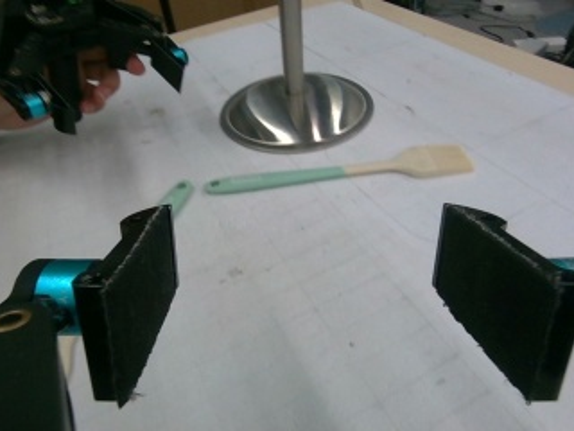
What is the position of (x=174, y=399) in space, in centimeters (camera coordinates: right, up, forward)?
(-5.6, -9.2, 19.1)

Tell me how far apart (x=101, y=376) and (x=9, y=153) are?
401 millimetres

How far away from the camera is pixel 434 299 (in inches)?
8.78

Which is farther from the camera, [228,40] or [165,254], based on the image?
[228,40]

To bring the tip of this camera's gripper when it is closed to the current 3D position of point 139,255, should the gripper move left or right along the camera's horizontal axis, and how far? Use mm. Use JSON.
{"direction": "left", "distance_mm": 33}

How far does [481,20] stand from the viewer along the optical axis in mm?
2184

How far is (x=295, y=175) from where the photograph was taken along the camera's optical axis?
0.302 m

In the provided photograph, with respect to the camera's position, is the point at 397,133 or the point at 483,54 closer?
the point at 397,133

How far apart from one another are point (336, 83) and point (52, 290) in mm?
368

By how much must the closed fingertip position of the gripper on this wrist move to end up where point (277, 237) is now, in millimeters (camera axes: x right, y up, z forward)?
(-9, -9, 152)

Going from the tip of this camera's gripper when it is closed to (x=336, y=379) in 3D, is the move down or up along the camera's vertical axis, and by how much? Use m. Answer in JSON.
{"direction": "down", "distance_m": 0.075}

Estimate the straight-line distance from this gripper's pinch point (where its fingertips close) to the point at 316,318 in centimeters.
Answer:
11.9

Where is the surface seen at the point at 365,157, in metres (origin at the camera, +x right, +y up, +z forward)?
(0.063, 0.048, 0.322)

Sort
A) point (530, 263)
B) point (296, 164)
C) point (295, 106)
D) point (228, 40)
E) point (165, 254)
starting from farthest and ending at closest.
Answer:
point (228, 40) > point (295, 106) > point (296, 164) > point (165, 254) > point (530, 263)

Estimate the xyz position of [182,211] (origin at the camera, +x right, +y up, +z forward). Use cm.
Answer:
(-8.0, 0.3, 29.1)

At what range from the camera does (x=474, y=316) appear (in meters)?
0.090

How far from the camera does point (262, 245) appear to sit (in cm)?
26.1

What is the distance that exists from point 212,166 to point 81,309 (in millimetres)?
272

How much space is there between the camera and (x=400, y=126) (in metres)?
0.349

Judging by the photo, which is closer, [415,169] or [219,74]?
[415,169]

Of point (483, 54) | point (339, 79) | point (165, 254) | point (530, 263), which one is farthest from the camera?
point (483, 54)

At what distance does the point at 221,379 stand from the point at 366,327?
0.081 m

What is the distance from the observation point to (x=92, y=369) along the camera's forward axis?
67 millimetres

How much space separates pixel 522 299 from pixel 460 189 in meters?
0.229

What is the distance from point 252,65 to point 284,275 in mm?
316

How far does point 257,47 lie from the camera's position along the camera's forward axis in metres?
0.505

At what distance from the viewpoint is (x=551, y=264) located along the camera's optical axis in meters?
0.072
